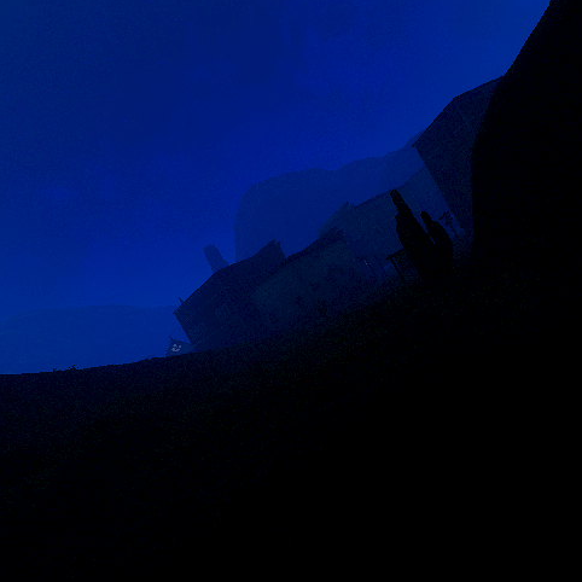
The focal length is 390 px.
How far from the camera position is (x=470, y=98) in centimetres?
3253

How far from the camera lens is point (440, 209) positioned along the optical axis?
2951 inches

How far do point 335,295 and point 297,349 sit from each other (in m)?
22.0

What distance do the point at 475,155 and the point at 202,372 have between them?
22.6 metres

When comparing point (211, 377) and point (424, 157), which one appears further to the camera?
point (424, 157)

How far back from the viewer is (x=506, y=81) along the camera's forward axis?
1250 centimetres

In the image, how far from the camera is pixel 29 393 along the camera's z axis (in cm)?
2505

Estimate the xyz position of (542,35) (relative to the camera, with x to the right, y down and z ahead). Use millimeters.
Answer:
(7587, -7721, 10939)

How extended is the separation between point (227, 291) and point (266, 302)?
5579 mm

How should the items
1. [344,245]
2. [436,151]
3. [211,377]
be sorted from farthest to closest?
[344,245] → [436,151] → [211,377]

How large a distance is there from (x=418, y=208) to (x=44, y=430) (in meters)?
58.6

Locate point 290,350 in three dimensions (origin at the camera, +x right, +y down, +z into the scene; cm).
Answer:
(-3, 394, 2559)

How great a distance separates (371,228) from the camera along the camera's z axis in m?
60.6

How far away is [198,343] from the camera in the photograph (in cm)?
6113

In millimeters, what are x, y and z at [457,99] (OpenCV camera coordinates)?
(14429, -16682, 32308)

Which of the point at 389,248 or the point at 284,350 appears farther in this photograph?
the point at 389,248

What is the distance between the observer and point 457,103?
32252mm

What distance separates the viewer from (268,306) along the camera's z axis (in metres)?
49.0

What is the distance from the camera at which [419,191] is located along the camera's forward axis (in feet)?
253

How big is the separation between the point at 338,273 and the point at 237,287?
1396cm

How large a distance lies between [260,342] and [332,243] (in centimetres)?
1864

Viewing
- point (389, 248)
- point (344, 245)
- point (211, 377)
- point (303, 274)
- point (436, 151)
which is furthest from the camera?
point (389, 248)
